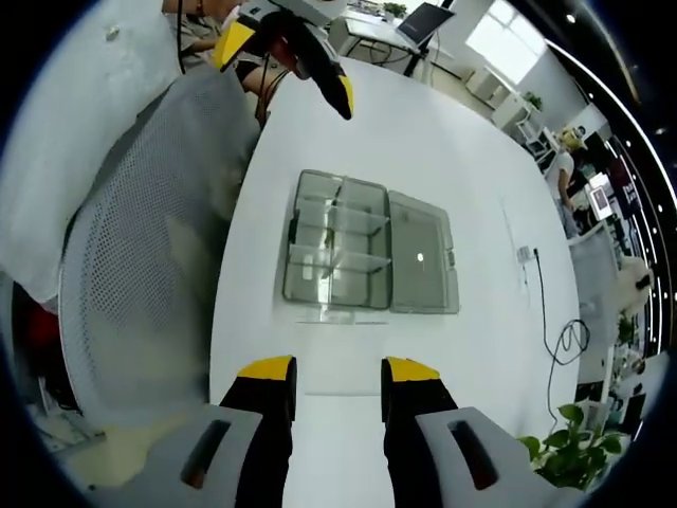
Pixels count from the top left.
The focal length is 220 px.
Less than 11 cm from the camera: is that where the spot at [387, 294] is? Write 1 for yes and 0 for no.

0

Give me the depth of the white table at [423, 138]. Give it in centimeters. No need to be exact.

45 cm

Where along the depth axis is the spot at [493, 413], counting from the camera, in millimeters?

270 mm

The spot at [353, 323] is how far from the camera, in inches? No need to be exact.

11 in

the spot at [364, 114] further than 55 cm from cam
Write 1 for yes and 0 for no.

0

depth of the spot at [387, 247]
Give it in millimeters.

272 mm

